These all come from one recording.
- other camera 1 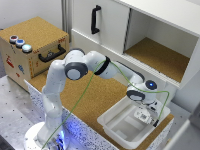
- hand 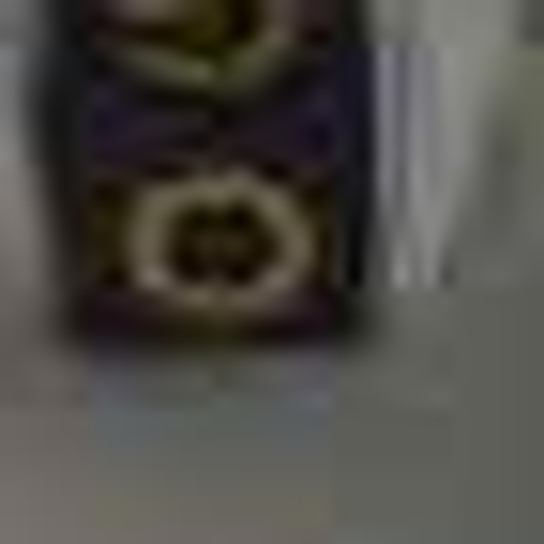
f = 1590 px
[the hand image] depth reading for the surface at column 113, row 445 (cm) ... 17.1
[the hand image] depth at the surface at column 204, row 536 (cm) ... 16.4
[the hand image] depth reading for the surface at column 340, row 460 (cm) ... 17.0
